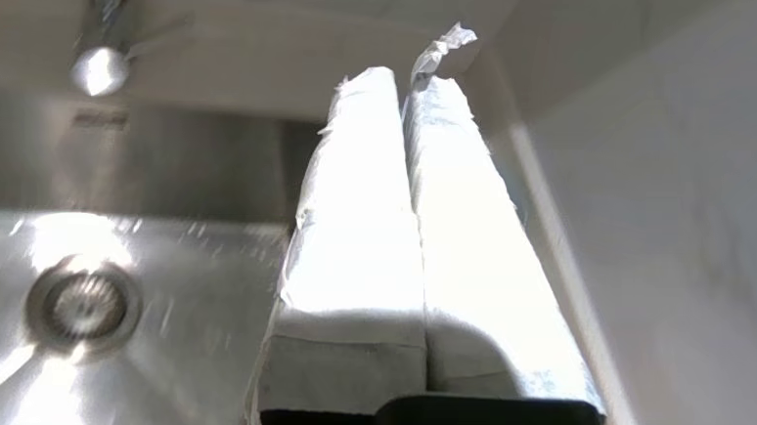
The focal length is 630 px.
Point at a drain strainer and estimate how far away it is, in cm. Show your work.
Pixel: (83, 306)
Opposite edges: (56, 265), (107, 349)
Apparent size = √((107 − 56)² + (349 − 265)²) = 98 px
Physical size ≈ 11.1 cm
Depth = focal length × physical size ÷ apparent size = 630 × 11.1 ÷ 98 = 71.4 cm
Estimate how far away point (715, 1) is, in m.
0.436
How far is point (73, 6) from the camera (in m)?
0.603
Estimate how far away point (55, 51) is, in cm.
59.4
